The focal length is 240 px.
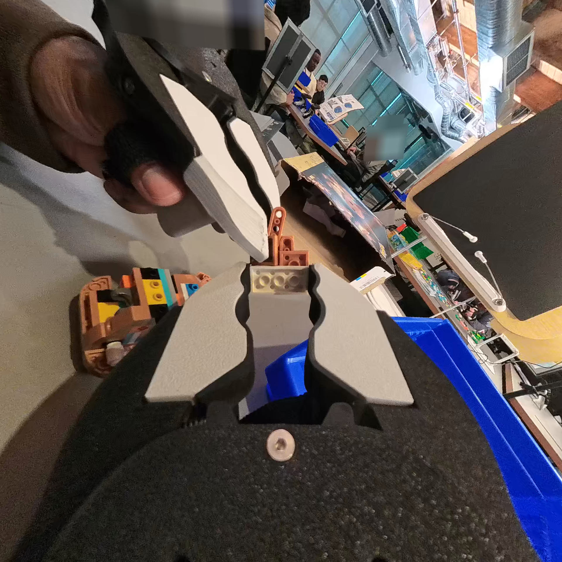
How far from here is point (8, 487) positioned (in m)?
0.10

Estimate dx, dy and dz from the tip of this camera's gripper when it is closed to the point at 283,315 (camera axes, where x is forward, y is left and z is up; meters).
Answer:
(0.132, -0.003, -0.049)

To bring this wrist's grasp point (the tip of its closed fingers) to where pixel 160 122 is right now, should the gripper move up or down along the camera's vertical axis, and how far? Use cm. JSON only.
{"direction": "up", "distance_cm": 5.8}

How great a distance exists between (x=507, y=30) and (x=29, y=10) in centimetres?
459.7

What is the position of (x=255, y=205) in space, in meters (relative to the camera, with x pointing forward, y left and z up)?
(0.119, 0.013, 0.038)

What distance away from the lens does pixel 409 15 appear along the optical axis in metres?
4.39

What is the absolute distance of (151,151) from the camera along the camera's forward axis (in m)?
0.11

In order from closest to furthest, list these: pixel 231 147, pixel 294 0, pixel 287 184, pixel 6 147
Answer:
1. pixel 231 147
2. pixel 6 147
3. pixel 287 184
4. pixel 294 0

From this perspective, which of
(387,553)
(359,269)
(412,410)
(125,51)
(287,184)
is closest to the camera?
(387,553)

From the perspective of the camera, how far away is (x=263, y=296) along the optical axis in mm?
272

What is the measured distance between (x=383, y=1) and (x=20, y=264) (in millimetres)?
7092

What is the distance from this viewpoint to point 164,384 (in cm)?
6.5

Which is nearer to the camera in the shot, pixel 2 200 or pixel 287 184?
pixel 2 200

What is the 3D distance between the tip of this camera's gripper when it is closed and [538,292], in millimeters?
464

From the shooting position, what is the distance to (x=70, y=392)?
0.13 meters

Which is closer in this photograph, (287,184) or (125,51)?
(125,51)

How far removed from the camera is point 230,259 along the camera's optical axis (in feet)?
0.89

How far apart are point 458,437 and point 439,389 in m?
0.01

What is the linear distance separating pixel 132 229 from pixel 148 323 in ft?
0.41

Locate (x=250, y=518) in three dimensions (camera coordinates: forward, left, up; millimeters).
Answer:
(40, 5, -41)

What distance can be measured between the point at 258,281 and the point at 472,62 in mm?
6576

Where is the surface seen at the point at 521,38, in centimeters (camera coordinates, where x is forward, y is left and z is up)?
(274.2, -279.9, 282.0)

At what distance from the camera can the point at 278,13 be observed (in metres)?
2.05

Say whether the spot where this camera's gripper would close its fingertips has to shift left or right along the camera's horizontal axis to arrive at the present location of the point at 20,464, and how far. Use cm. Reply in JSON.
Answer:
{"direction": "left", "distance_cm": 11.4}

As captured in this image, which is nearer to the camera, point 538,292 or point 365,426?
point 365,426

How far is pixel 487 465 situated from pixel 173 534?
2.51 inches

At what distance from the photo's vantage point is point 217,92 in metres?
0.14
